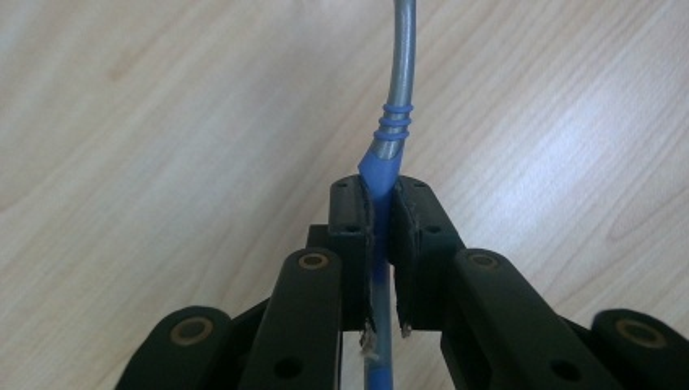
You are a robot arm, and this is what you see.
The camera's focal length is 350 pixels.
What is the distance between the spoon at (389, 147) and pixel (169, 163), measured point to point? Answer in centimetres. 11.9 cm
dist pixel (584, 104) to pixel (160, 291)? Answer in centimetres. 21.5 cm
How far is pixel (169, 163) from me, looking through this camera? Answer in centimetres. 16.8 cm
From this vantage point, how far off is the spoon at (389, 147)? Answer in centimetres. 9.7 cm
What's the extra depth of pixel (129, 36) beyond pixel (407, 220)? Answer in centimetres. 8.1 cm
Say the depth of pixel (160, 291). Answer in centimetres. 17.0 cm
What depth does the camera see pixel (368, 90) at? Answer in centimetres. 16.1 cm
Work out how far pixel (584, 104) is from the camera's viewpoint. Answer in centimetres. 15.4 cm
